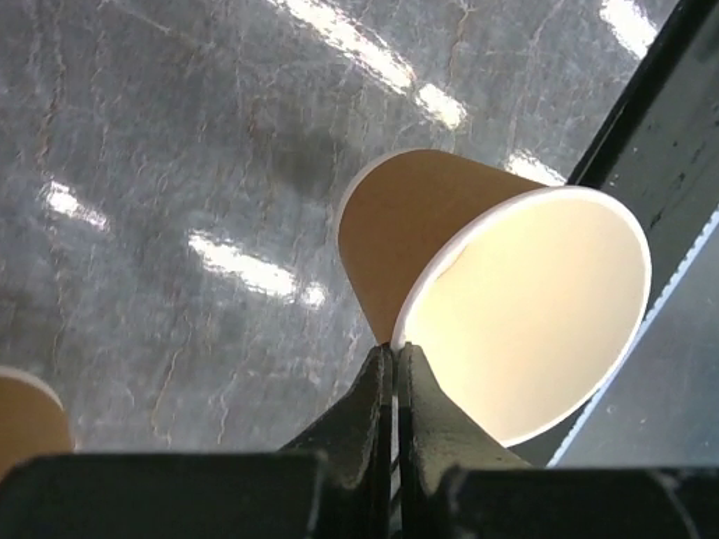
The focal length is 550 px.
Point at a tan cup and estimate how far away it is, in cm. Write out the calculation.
Location: (501, 272)
Edge pixels: (371, 165), (614, 368)
Size in the image = √((614 − 371)² + (368 − 165)²) = 317 px
Physical size ≈ 11.4 cm
Distance = focal length × physical size / size in the image = 550 × 11.4 / 317 = 19.8 cm
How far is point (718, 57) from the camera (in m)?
0.35
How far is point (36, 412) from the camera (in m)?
0.21
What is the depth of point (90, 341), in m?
0.25
